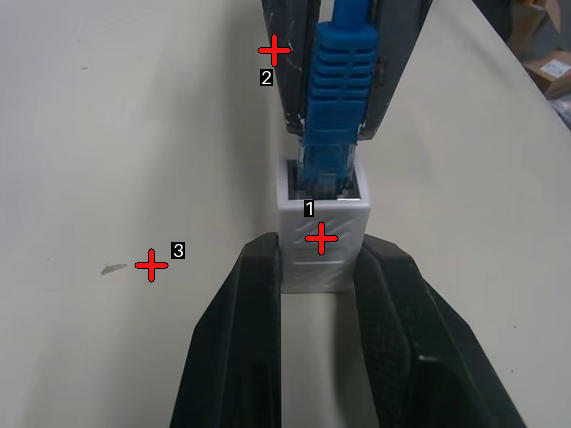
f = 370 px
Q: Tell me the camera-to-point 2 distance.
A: Its depth is about 2.7 inches.
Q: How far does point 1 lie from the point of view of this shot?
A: Around 3.3 inches.
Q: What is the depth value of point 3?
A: Approximately 4.3 inches.
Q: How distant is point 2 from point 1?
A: Close to 1.6 inches.
